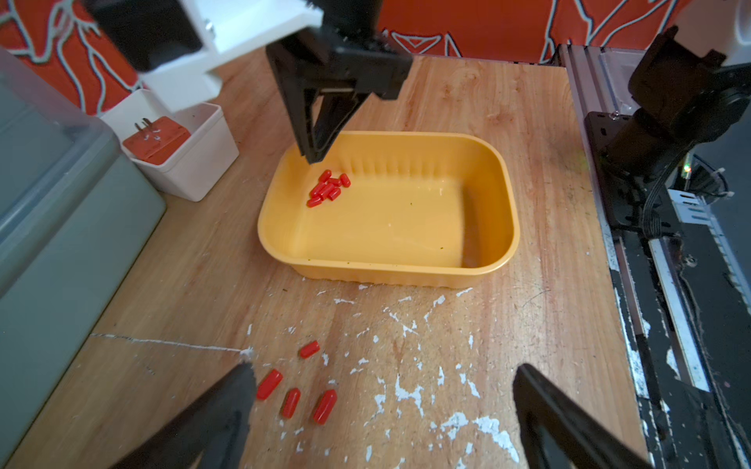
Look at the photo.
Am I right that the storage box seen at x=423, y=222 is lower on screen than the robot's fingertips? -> No.
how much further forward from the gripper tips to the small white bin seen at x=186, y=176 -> Around 25 centimetres.
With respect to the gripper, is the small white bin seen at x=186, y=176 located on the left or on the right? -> Left.
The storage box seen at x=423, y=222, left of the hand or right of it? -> Right.
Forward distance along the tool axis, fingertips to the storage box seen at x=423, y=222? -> Around 22 centimetres.
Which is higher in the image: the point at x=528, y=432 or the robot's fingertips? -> The robot's fingertips.
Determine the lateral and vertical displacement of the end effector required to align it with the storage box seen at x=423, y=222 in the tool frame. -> Right: 5 centimetres / down: 5 centimetres.
